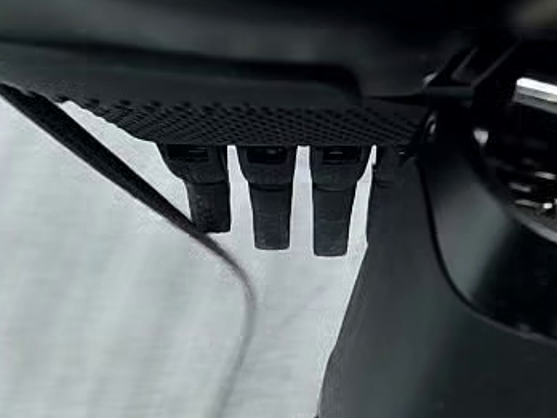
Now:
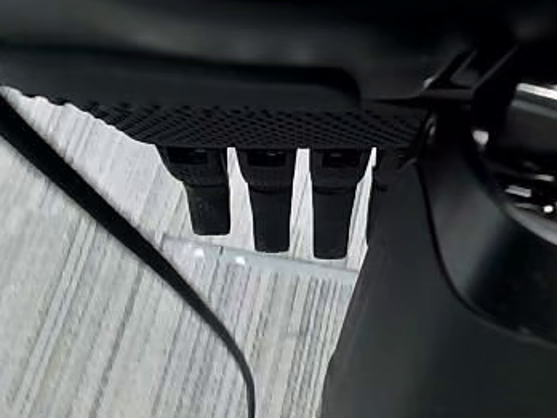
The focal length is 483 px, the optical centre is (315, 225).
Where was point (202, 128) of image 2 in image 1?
on the gripper
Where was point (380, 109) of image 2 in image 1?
on the gripper
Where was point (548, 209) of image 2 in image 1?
on the gripper
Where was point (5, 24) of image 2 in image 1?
on the gripper
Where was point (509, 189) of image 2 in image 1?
on the gripper
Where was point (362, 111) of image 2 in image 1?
on the gripper
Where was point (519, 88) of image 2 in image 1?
on the gripper
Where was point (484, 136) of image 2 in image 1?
on the gripper
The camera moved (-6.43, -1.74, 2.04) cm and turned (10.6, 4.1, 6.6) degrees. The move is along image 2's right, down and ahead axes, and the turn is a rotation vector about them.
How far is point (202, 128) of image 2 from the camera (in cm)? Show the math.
In image 1: it moves with the camera, so can't triangulate
Depth by eye ≈ 8.3 cm
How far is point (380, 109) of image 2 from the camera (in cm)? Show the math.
In image 1: it moves with the camera, so can't triangulate
Depth by eye ≈ 6.8 cm
